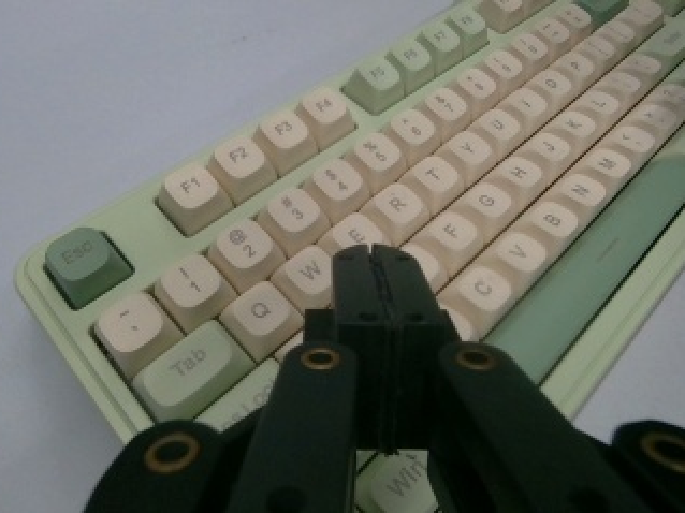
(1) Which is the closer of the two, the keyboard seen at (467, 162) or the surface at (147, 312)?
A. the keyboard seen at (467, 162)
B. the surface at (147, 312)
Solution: B
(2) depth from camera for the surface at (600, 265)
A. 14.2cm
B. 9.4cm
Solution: A
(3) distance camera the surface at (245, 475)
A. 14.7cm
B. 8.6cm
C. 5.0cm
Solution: C
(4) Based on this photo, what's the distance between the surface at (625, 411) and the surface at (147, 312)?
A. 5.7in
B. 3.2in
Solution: A
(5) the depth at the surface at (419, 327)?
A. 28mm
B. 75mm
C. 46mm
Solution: B
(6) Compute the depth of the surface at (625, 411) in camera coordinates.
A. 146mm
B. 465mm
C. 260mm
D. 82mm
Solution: A
